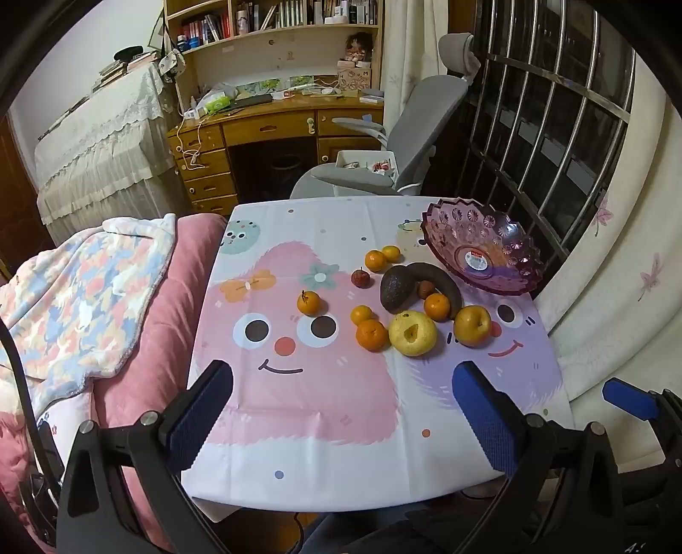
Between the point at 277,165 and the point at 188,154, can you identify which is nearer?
the point at 188,154

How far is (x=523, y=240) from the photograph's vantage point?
476 mm

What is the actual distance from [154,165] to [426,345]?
1.596 metres

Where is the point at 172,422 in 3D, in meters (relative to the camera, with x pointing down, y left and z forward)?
(0.043, 0.054, 0.064)

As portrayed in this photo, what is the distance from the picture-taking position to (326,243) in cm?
54.2

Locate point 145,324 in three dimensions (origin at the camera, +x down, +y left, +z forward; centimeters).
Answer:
(9.5, 51.8, 55.9)

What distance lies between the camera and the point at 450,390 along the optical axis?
355 mm

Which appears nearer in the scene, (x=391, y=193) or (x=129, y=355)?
(x=129, y=355)

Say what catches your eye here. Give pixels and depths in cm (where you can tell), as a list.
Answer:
- grey office chair [405,141]: 81.0 cm
- barred window [546,119]
- dark curved banana [443,279]: 44.8 cm
- dark avocado [397,287]: 41.7 cm
- purple glass bowl [484,245]
- cartoon tablecloth [307,396]: 35.7 cm

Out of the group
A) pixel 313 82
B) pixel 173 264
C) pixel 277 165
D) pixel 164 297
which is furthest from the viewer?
pixel 277 165

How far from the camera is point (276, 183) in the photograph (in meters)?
1.682

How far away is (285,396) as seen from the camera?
1.169ft

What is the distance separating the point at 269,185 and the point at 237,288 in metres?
1.474

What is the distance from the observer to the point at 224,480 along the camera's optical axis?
0.273m

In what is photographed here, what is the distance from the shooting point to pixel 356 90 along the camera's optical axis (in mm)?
1251

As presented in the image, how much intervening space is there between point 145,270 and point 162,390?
39.1 centimetres

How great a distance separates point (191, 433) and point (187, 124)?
1587 mm

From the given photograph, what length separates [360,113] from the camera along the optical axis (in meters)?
1.074
